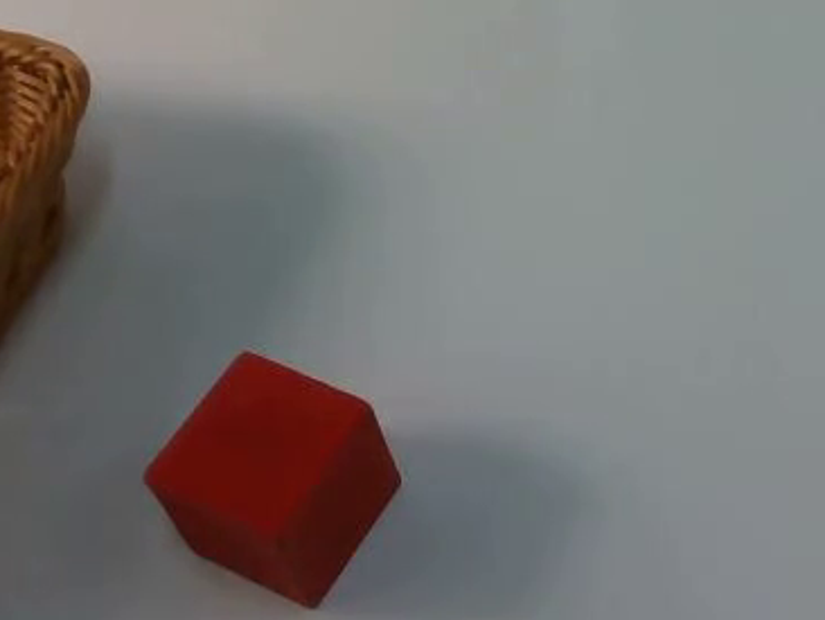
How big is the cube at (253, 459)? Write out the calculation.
Actual size ≈ 6.5 cm
Endpoints: (190, 417), (366, 534)
Size in the image = √((366 − 190)² + (534 − 417)²) = 211 px
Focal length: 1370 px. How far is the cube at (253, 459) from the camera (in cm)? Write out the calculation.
Distance from the camera = focal length × actual size ÷ size in the image = 1370 × 6.5 ÷ 211 = 42.2 cm
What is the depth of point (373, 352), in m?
0.479
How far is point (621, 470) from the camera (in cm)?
43.6
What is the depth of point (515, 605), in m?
0.412
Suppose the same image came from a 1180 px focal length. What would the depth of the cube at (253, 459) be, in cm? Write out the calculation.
Distance from the camera = focal length × actual size ÷ size in the image = 1180 × 6.5 ÷ 211 = 36.4 cm
